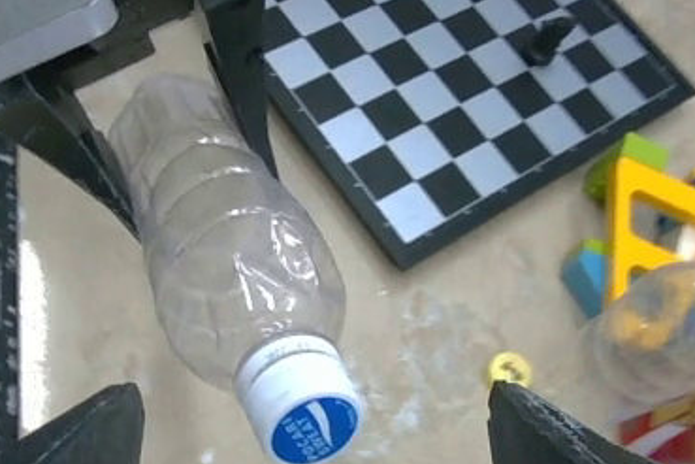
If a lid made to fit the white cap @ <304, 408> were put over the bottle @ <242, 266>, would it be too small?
yes
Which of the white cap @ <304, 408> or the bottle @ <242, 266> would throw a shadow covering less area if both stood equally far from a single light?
the white cap
